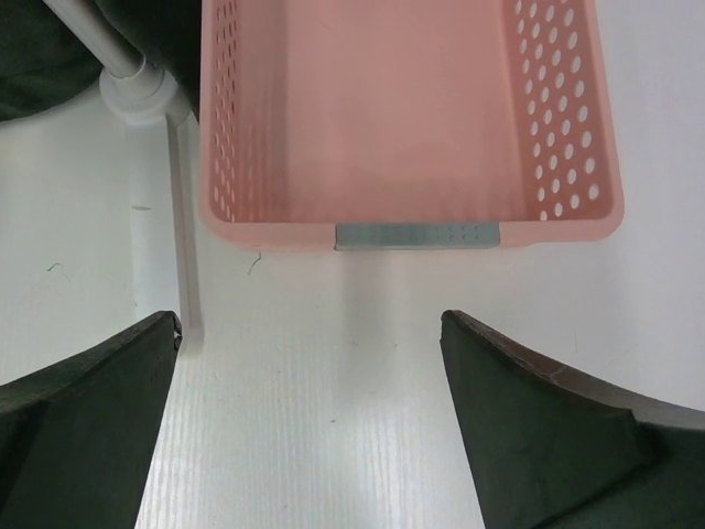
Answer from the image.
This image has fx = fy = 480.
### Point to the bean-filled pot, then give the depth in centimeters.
I can't spot any bean-filled pot.

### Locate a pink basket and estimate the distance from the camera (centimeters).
(409,109), 33 cm

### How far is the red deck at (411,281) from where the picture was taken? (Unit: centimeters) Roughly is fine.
I'd need a view that shows the red deck, and this one doesn't.

